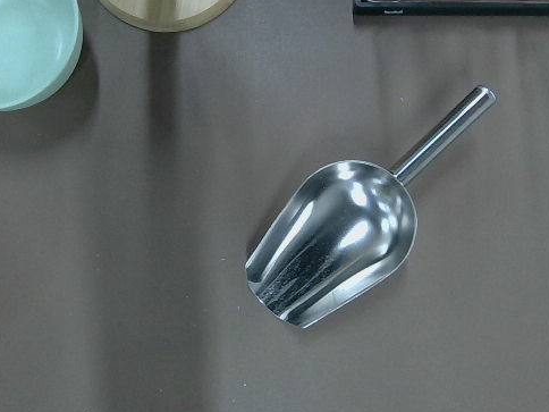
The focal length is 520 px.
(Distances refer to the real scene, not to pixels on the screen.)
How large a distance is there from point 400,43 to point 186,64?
184 millimetres

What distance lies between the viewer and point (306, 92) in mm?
449

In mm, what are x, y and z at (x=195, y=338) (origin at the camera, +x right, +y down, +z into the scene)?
(-66, 111, 436)

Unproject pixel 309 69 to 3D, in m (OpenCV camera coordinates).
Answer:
(0.029, -0.116, 0.451)

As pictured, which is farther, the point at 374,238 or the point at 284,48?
the point at 284,48

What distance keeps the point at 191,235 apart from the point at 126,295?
7.4 cm

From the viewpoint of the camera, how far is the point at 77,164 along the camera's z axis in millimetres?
444

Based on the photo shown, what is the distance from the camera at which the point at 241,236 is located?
17.38 inches

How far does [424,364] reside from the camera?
43.6cm

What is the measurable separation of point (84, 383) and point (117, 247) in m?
0.116

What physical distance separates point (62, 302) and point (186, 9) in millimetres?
268

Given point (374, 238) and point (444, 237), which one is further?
point (444, 237)

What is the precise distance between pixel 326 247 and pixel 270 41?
183mm

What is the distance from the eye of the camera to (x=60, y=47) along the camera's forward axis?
1.429ft

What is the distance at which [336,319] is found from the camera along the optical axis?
43.8 centimetres

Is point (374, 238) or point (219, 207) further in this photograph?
point (219, 207)

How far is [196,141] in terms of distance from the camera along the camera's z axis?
0.446m

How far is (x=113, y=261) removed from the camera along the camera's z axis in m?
0.439

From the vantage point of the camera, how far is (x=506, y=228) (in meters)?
0.443

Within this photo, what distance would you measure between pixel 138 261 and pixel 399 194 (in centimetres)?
22.0

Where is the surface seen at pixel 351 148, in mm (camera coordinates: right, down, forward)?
(65, -49, 447)
